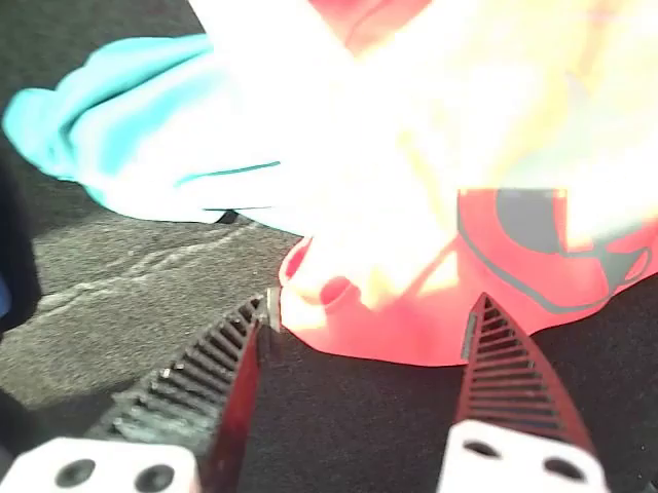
the camera and the turquoise cloth at (135, 123) less than 5 inches apart? (yes/no)

no

Based on this photo, what's the distance between the spot at pixel (67, 163) and the turquoise cloth at (135, 123), in inches?

about 1.5 inches

Can you tell if the spot at pixel (23, 415) is more than 5 inches away from the camera? (yes/no)

yes

